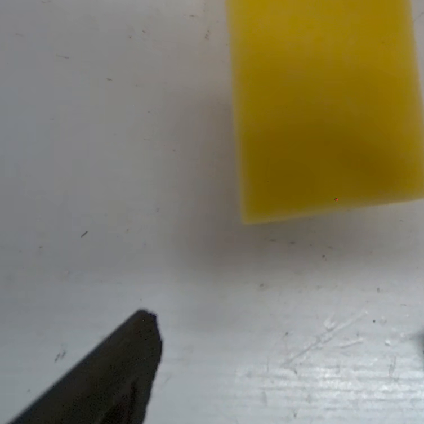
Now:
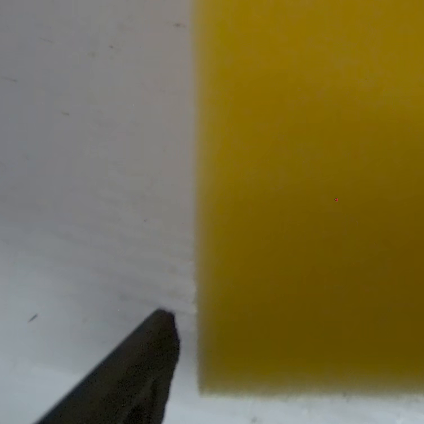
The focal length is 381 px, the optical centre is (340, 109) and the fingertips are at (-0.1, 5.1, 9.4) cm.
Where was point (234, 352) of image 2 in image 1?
[264, 198]
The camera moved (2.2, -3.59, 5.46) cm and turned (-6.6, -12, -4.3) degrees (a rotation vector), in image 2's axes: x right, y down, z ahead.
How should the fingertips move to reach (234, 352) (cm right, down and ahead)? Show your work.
Same point in image 1: (264, 198)
Lens distortion: small
Corrected for the turn = (264, 198) rotated by (6.6, 12, 4.3) degrees = (341, 149)
Disparity in y = 149 - 352 = -203 px
Pixels from centre = 149 - 109 = 40 px
Depth = (focal length * move down - pixels from centre * move ahead) / disparity = (381 * (-3.59) - 40 * 5.46) / (-203) = (-1367.79 - 218.4) / (-203) = -1586.19 / (-203) = 7.8 cm
Right of the camera: about -2.2 cm
Down from the camera: about 4.7 cm
Offset = (right, down, depth) - fingertips = (-2.2, 4.7, 7.8) - (-0.1, 5.1, 9.4) = (-2.1, -0.4, -1.6) cm
Between the fingers? maybe
